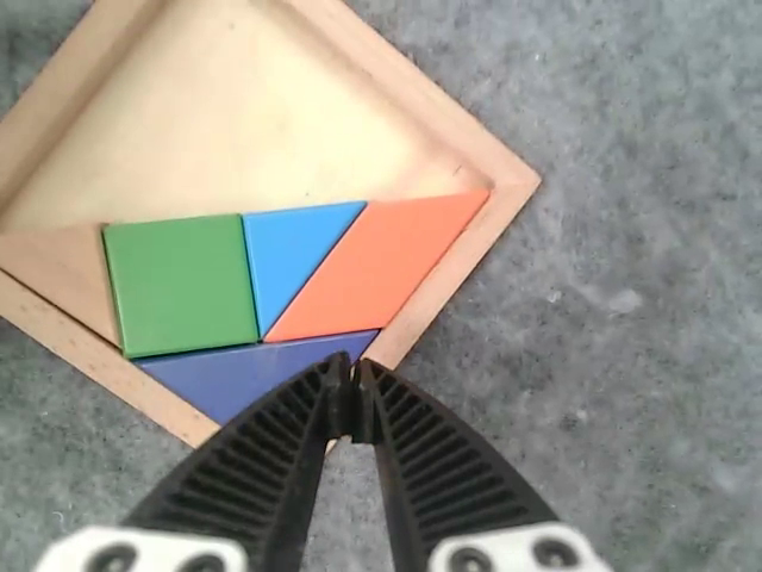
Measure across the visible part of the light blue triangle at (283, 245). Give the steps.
Real span ~ 2.5 cm
Edges: (244, 215), (314, 270)
Span in the image = sqrt((314 - 244)**2 + (270 - 215)**2) = 89 px
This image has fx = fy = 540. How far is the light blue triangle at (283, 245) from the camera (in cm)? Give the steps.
Distance = focal length * real span / span in the image = 540 * 2.5 / 89 = 15.2 cm
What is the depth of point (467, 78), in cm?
16.1
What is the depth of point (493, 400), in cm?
16.9
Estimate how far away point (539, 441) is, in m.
0.171
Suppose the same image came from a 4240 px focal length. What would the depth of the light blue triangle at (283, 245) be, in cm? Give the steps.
Distance = focal length * real span / span in the image = 4240 * 2.5 / 89 = 119.1 cm
